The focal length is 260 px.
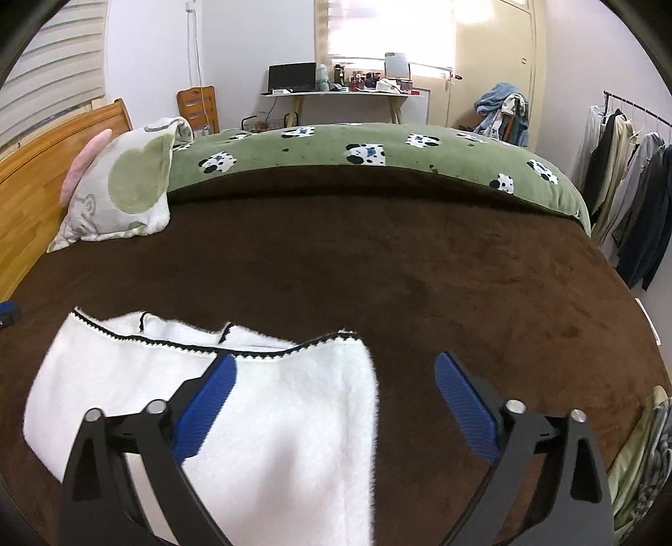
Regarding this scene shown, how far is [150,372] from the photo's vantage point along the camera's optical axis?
251 mm

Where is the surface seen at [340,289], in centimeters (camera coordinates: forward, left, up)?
(38.3, -0.9, -1.3)

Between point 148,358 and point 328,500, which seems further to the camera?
point 148,358

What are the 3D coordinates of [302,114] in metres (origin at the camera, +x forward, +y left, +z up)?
(1.612, 0.235, 1.218)

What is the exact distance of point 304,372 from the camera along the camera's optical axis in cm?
26.4

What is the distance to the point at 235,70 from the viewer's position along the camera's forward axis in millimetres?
1447

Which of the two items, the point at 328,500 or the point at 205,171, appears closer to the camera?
the point at 328,500

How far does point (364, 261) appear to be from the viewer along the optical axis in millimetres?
432

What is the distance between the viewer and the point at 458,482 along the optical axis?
0.568ft

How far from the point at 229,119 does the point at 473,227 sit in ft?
6.96

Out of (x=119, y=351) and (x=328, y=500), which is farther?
(x=119, y=351)

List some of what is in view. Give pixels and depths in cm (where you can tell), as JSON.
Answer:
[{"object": "green cow-print blanket", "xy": [378, 155], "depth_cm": 55.3}, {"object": "clothes rack", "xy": [630, 185]}]

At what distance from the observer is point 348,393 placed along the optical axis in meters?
0.24

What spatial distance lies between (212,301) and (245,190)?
1.181 ft

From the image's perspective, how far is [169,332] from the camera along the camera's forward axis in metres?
0.30

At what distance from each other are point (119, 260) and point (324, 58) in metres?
1.88

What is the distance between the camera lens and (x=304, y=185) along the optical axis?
0.60 metres
